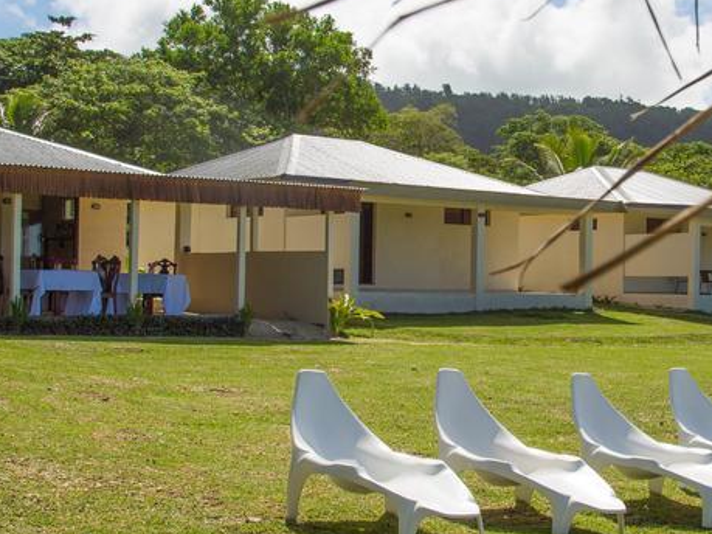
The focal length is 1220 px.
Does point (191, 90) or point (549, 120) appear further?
point (549, 120)

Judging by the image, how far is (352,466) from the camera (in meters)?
7.94

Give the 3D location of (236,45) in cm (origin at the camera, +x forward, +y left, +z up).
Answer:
(5620, 524, 996)

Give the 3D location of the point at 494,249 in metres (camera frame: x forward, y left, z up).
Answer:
(30.46, -3.49, 0.45)

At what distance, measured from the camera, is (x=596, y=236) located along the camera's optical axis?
3077 centimetres

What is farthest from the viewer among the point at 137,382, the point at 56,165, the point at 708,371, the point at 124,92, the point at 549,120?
the point at 549,120

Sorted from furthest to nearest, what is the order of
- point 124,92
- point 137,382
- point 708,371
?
point 124,92 > point 708,371 > point 137,382

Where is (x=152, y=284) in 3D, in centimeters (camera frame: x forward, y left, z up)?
(2073, 328, -29)

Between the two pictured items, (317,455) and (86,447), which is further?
(86,447)

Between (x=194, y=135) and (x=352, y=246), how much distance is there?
52.7 feet

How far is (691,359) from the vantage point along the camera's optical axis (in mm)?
19975

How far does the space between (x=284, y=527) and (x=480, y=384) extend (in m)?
8.04

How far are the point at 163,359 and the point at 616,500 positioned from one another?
365 inches

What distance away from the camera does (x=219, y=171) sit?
2900cm

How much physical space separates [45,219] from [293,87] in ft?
100

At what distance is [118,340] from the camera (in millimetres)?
18136

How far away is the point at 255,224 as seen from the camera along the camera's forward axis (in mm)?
27255

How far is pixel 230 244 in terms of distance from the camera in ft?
103

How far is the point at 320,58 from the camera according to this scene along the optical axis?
180 feet

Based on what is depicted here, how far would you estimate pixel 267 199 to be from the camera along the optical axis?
65.6 ft

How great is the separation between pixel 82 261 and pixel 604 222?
12.3 metres

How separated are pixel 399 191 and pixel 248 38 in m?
31.8

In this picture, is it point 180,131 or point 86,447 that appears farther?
point 180,131
